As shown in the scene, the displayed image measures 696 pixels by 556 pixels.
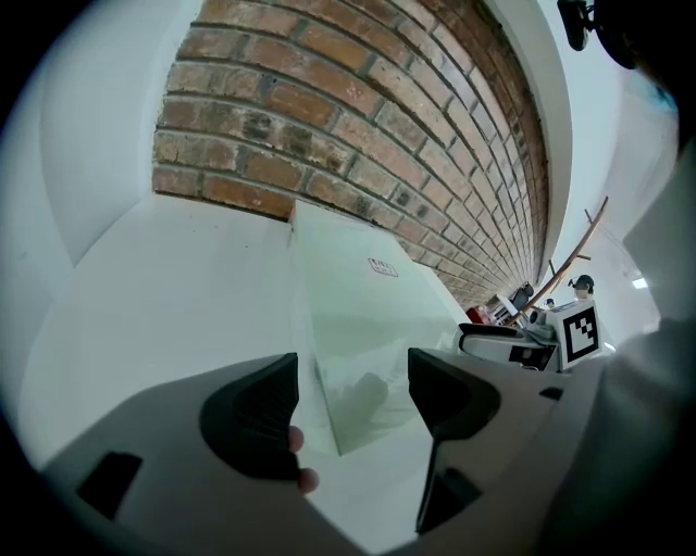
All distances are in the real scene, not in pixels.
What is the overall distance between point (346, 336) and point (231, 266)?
0.542 ft

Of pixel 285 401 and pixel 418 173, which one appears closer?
pixel 285 401

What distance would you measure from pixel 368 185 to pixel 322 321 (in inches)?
11.77

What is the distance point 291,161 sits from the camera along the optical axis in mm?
237

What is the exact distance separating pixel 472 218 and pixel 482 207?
5.3cm

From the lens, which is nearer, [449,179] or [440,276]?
[449,179]

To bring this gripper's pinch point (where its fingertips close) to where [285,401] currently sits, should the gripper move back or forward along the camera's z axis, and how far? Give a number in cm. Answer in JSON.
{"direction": "back", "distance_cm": 4.6}

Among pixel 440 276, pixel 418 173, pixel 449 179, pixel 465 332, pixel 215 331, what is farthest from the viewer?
pixel 440 276

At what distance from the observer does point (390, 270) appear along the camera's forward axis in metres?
0.168

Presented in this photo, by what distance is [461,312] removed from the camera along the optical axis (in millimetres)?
433

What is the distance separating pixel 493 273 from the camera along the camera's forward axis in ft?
2.867

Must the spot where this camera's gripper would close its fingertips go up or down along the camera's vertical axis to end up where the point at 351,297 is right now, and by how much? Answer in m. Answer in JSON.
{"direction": "up", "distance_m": 0.036}

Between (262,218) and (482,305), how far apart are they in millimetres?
1885

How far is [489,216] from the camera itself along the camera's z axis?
1.589ft

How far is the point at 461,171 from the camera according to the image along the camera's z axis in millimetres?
331

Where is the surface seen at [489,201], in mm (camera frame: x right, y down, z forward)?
(478, -248, 430)

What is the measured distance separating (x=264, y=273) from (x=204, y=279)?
71 millimetres

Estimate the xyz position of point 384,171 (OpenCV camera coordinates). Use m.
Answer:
(0.072, -0.207, 0.294)

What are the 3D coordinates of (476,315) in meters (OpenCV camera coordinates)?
(1.081, 0.347, 1.168)

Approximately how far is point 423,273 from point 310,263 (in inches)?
18.06

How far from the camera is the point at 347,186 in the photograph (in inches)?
11.71

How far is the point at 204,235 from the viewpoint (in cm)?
18.2

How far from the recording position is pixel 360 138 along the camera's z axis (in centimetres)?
23.9

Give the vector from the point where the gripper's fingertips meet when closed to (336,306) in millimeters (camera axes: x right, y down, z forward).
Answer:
(-16, -31, 4)

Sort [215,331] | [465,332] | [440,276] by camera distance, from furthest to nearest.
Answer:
[440,276]
[465,332]
[215,331]

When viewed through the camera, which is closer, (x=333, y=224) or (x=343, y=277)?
(x=343, y=277)

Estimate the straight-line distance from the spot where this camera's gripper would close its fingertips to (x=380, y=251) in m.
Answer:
0.117
